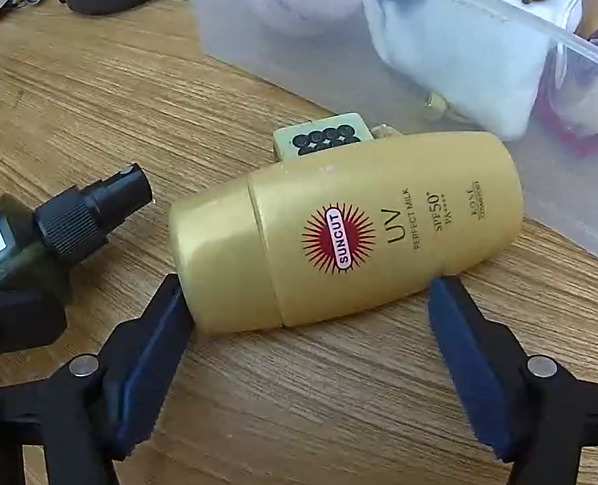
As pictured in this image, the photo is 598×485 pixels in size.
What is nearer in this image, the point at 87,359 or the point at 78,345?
the point at 87,359

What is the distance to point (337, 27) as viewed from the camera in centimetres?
12.7

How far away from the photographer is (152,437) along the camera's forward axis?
0.107 m

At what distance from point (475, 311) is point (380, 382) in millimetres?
36

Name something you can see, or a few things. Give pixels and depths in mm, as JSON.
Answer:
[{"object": "gold sunscreen bottle", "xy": [350, 230], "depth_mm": 105}, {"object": "small green die-like block", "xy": [323, 136], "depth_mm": 142}]

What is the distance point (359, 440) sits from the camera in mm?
107

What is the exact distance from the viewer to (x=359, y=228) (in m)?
0.105

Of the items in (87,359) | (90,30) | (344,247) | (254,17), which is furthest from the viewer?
(90,30)

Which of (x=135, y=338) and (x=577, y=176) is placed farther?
(x=577, y=176)

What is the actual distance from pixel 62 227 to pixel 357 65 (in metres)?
0.113

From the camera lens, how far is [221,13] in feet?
0.525

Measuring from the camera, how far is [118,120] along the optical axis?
0.565 ft

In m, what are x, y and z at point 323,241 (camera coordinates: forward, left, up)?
(0.105, -0.006, 0.000)

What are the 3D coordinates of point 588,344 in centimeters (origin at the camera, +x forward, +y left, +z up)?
(11.5, -9.8, -3.9)

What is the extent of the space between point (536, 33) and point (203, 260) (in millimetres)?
104

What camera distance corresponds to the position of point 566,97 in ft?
0.303

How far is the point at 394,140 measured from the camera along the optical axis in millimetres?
114

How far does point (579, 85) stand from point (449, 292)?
0.066 m
